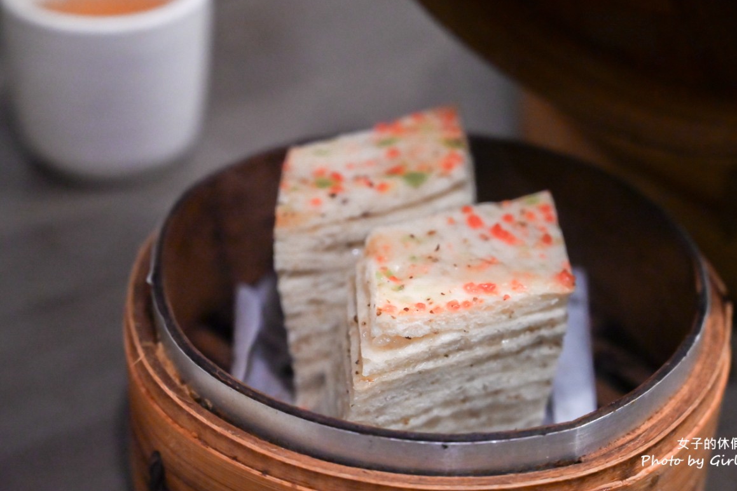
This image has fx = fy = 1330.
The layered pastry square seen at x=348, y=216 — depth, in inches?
11.6 in
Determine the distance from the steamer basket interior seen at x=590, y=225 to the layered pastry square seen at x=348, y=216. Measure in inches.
2.7 in
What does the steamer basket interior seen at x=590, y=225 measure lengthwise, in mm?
132 mm
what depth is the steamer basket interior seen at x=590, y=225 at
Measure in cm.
33.0 cm
